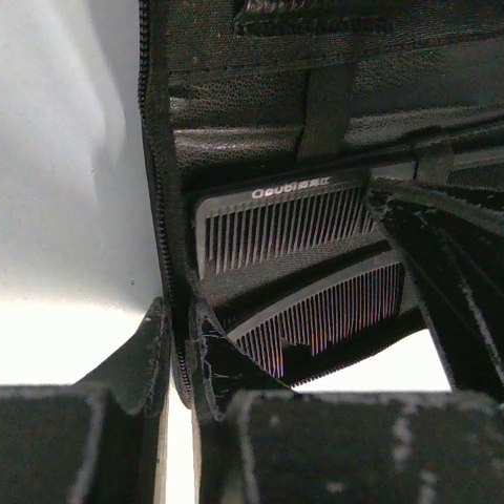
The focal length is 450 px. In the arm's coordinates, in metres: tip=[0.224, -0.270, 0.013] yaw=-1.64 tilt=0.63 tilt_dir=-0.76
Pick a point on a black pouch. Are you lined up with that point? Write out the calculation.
Black pouch: at (310, 95)
Where the gripper would land, going straight down: (174, 300)
Error right in the picture ≈ 0.040 m
Error up in the picture ≈ 0.066 m
Picture right, in the arm's axes = (cos(yaw), sin(yaw)) = (cos(-1.64), sin(-1.64)) = (-0.069, -0.998)
Picture up, in the arm's axes = (-sin(yaw), cos(yaw)) = (0.998, -0.069)
Move = error right × picture right + error up × picture up = 0.040 × (-0.069, -0.998) + 0.066 × (0.998, -0.069) = (0.063, -0.044) m
Target = tip + move = (0.224, -0.270) + (0.063, -0.044) = (0.287, -0.314) m
Length of the move = √(0.063² + (-0.044)²) = 0.077 m
Lined up (within 0.02 m)? 0.077 ≥ 0.02, so no
